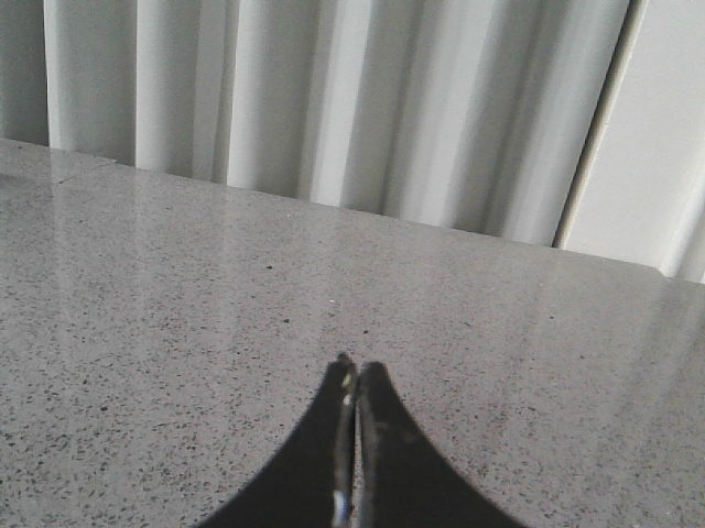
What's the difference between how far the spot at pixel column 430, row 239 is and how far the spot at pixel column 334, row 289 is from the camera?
Close to 16.2 cm.

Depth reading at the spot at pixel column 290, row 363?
Close to 35.2 cm.

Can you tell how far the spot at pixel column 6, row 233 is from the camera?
That's 46.0 cm.

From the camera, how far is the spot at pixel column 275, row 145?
Looks like 67.7 cm.

